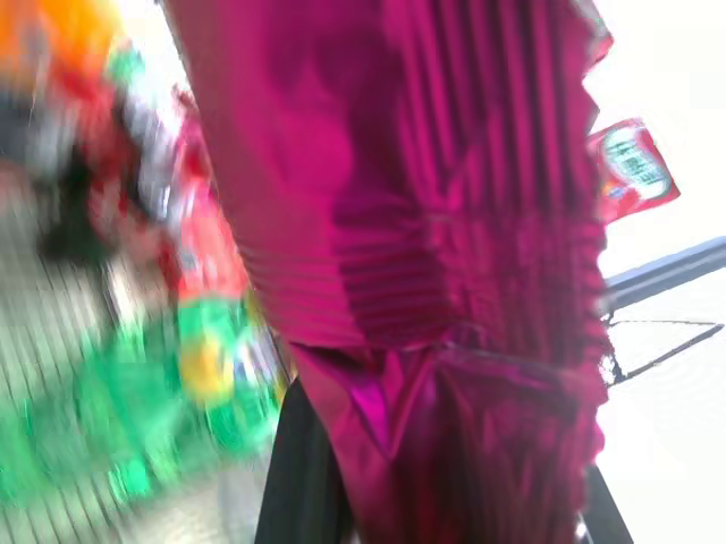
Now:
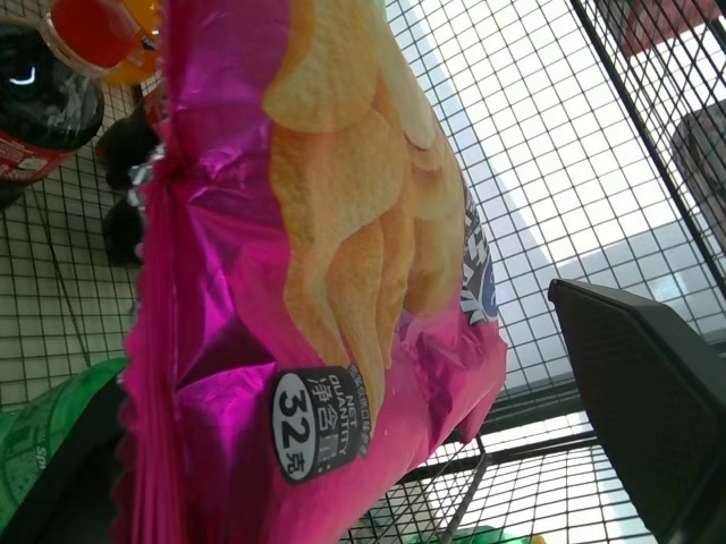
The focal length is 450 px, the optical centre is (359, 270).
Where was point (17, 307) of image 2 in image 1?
out of view
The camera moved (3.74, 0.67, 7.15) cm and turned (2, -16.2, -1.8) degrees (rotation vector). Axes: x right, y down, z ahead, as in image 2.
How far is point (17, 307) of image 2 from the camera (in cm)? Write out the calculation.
Match in image 1: out of view, so can't triangulate
Depth by eye ≈ 26.5 cm
